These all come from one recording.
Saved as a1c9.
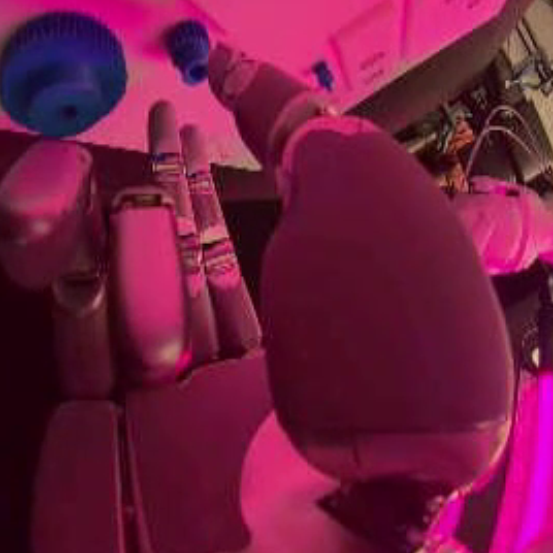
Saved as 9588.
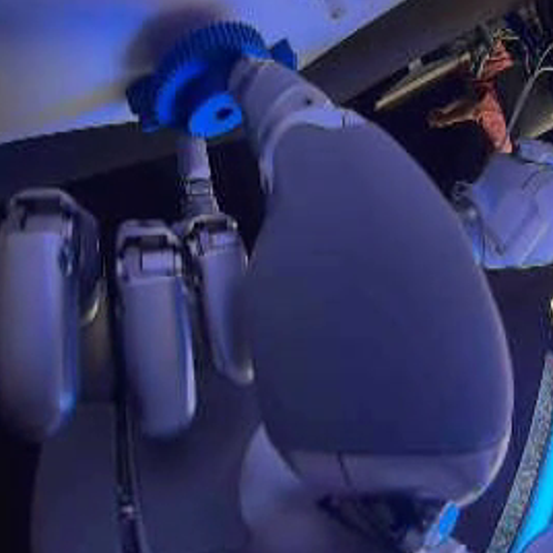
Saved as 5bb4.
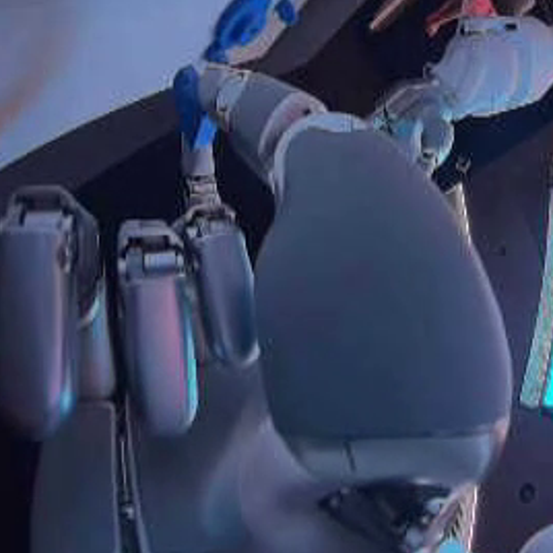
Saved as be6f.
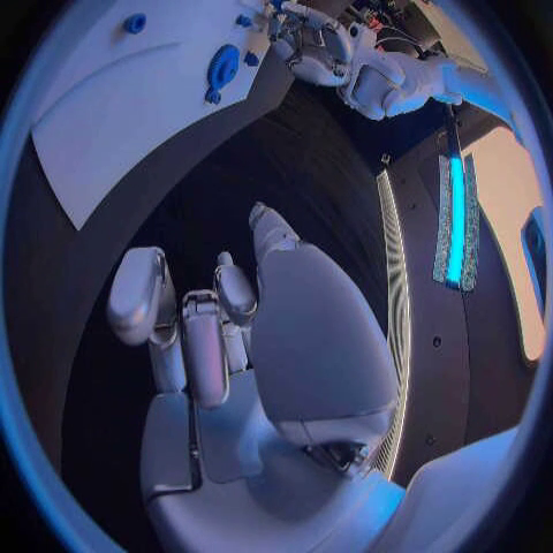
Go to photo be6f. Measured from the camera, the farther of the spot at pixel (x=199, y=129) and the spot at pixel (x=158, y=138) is the spot at pixel (x=199, y=129).
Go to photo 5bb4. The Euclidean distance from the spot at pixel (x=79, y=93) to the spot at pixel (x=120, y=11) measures 5.9 cm.
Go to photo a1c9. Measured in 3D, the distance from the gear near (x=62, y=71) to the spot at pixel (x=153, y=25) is 4.7 cm.
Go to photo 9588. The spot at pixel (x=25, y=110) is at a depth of 9.0 cm.
